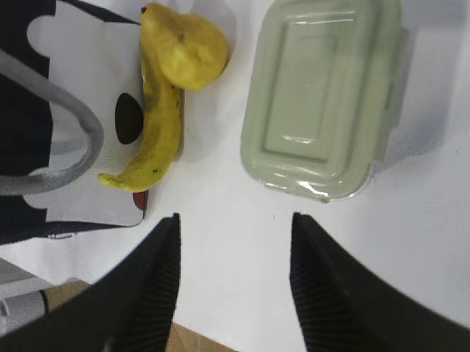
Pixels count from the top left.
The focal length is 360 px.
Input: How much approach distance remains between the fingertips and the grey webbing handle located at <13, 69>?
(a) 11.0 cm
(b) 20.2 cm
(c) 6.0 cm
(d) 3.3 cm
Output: (b) 20.2 cm
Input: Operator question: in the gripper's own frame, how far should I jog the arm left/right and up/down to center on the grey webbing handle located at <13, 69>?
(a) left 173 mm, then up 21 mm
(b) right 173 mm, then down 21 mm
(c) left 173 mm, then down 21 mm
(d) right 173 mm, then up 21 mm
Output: (a) left 173 mm, then up 21 mm
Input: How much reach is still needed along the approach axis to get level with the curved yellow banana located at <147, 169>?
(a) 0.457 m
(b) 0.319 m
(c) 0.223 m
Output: (c) 0.223 m
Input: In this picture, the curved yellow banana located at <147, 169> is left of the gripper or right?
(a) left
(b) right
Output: (a) left
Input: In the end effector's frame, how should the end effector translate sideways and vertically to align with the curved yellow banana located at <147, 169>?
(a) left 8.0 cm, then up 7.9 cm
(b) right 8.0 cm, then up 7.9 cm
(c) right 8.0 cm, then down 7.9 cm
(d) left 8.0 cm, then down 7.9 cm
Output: (d) left 8.0 cm, then down 7.9 cm
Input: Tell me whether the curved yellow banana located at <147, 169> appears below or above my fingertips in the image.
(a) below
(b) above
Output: (b) above
